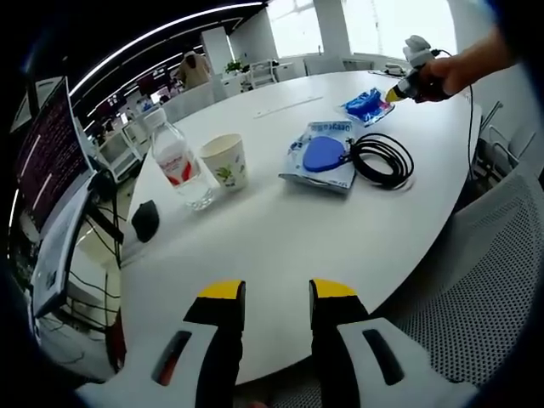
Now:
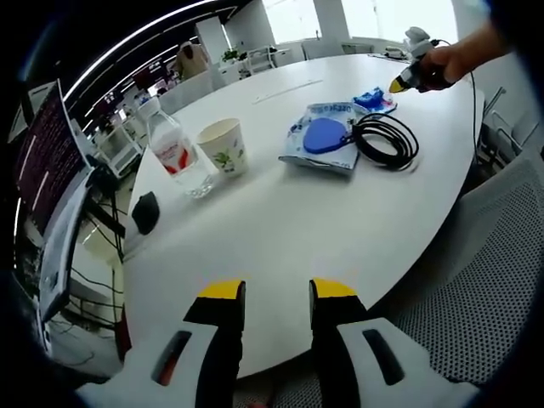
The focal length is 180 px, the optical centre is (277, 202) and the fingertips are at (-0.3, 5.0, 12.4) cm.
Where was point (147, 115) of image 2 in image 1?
[153, 125]
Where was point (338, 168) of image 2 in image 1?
[335, 187]
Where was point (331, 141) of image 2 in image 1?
[329, 160]
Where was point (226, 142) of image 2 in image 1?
[228, 157]
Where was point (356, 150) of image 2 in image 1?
[353, 170]
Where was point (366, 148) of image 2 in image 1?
[363, 167]
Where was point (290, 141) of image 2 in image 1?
[290, 158]
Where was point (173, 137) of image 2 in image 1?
[178, 149]
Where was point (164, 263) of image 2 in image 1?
[163, 272]
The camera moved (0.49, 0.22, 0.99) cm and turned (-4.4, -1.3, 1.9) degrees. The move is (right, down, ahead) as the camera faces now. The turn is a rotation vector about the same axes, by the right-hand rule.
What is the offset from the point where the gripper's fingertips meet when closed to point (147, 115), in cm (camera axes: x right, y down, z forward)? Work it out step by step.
Same point in image 1: (153, 125)
Lens distortion: too large to triangulate
Estimated depth ≈ 16.6 cm
Right of the camera ≈ -16.7 cm
Down from the camera ≈ -11.2 cm
From the fingertips = (right, down, depth) - fingertips = (-16.7, -11.2, 16.6) - (-0.3, 5.0, 12.4) = (-16.4, -16.2, 4.2) cm
Would closing now pinch that exact spot? no
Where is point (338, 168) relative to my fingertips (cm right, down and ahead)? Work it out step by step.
Same point in image 1: (335, 187)
Lens distortion: small
Corrected for the turn = (335, 187) rotated by (4.4, 1.3, -1.9) degrees = (339, 171)
Parallax in y = 171 - 168 = 3 px, too small to triangulate
Estimated depth ≈ 22.3 cm
Right of the camera ≈ 8.0 cm
Down from the camera ≈ -4.4 cm
From the fingertips = (right, down, depth) - fingertips = (8.0, -4.4, 22.3) - (-0.3, 5.0, 12.4) = (8.3, -9.4, 9.9) cm
Would closing now pinch that exact spot? no
